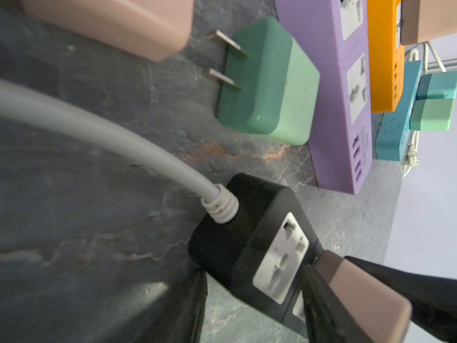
Query: Tapping the teal plug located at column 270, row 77 on its left side as the camera sees it: will that move the teal plug away from the purple power strip?
Result: No
Query: If a second camera were placed far out along the first camera's view direction, facing back at it, which object would it see as closer, the teal plug or the purple power strip?
Result: The purple power strip
Query: In the camera's view, should the gripper head left or right to get from the teal plug to the purple power strip?
Result: Right
Query: If you spun the picture half a turn, which of the teal plug or the purple power strip would sit lower in the frame?
Result: The teal plug
